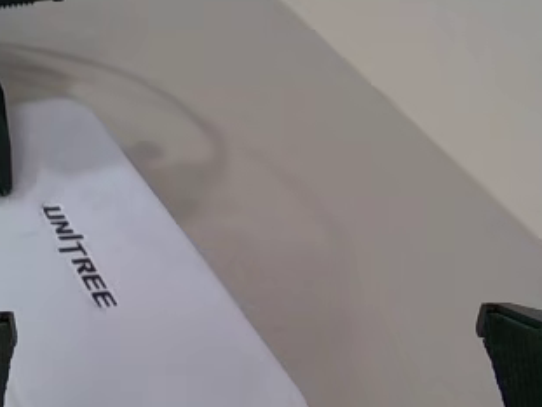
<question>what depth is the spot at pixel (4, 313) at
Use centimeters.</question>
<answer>9.8</answer>
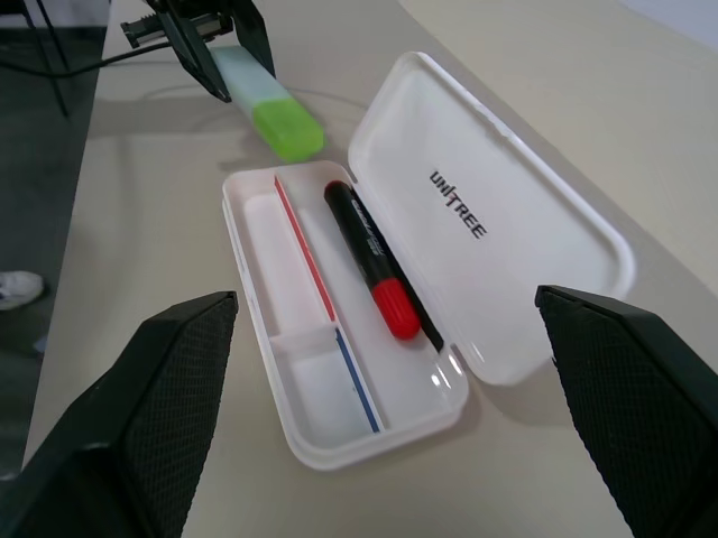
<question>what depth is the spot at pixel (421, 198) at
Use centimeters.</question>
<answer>25.1</answer>
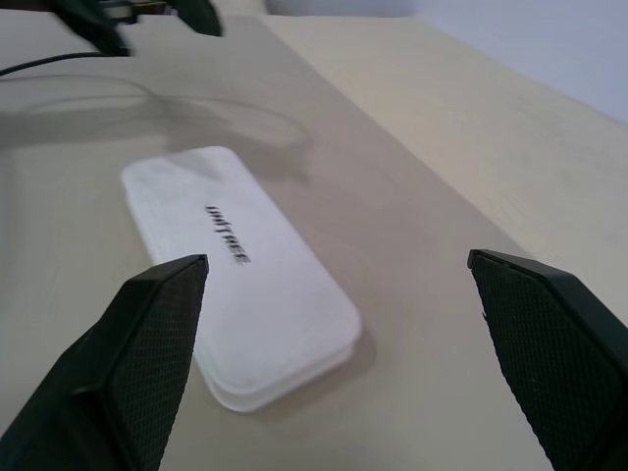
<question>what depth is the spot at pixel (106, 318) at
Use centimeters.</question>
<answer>6.6</answer>
